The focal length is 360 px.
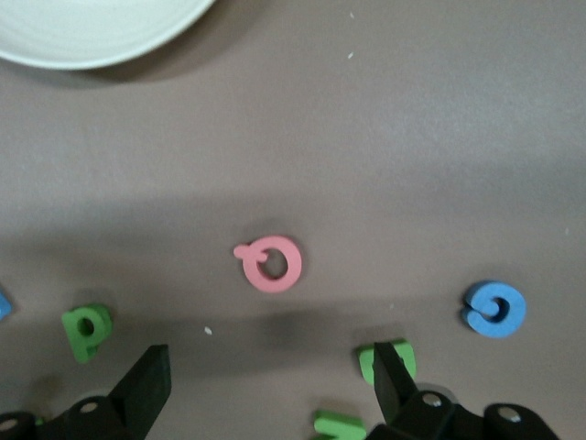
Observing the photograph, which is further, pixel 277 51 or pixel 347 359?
pixel 347 359

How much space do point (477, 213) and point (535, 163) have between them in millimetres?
41

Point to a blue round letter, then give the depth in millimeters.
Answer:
[494,308], 199 millimeters

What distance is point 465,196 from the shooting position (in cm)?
19.7

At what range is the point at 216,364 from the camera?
0.709 ft

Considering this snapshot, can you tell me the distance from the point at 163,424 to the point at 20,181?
0.172 metres

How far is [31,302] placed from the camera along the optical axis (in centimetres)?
21.5

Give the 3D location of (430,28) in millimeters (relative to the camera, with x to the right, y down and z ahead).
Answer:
(72, -102, 187)

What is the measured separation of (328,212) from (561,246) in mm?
134

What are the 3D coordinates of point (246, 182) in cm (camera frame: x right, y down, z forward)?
(-2.7, -2.2, 20.1)

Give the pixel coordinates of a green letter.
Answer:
[401,353]

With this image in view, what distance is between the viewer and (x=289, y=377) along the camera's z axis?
0.215 metres

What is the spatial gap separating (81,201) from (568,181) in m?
0.276

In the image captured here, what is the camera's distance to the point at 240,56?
19.2 cm

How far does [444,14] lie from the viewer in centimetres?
18.6

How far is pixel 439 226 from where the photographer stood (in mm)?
200

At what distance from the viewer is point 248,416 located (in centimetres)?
22.0

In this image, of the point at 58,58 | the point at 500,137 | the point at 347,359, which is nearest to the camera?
the point at 58,58
